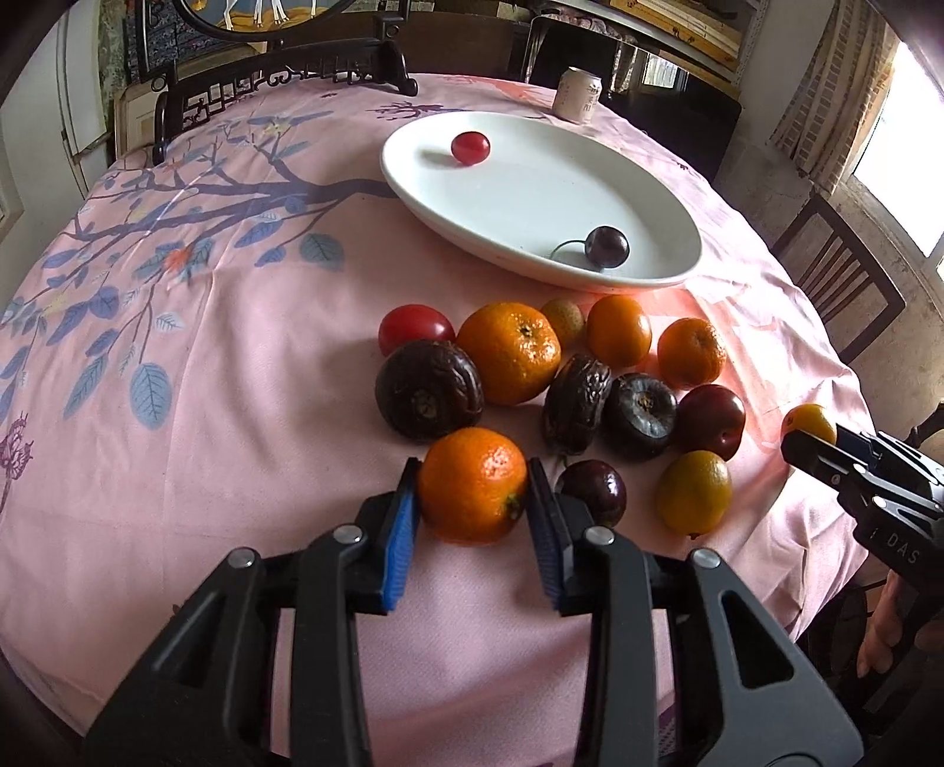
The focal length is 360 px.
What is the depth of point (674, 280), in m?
0.186
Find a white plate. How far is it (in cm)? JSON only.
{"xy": [548, 184], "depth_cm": 27.8}
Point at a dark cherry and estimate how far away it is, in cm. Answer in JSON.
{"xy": [595, 483], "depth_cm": 12.2}
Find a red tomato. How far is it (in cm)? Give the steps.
Position in the image: (407, 323)
Endpoints: (378, 334), (447, 318)
Size in pixels = √((447 − 378)² + (334 − 318)²) = 71 px
Real size ≈ 3.0 cm
Depth = focal length × real size ÷ size in pixels = 360 × 3.0 ÷ 71 = 15.2 cm
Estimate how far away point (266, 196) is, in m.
0.224
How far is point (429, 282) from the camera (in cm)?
19.6
